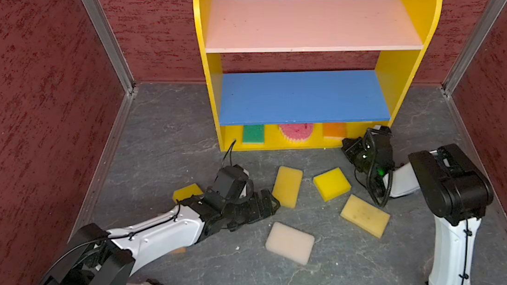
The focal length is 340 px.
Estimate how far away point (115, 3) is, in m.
1.024
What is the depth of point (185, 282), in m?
0.807
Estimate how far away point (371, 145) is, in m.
0.850
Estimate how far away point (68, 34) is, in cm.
91.7
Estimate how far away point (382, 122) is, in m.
0.989
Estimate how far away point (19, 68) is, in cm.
73.7
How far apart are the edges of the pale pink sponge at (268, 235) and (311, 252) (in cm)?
11.5
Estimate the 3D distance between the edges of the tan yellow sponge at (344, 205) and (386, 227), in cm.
12.3
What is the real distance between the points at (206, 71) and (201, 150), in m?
0.345
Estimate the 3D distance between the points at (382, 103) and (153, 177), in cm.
71.5
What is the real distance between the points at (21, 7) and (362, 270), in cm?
100.2
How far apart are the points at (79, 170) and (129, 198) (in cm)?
17.0
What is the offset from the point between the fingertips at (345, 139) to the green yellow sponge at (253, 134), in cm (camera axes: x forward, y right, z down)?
-0.3, -29.2, -1.6
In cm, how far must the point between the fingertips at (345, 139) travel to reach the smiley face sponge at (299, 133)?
15.0
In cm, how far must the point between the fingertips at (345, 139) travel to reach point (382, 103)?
16.0
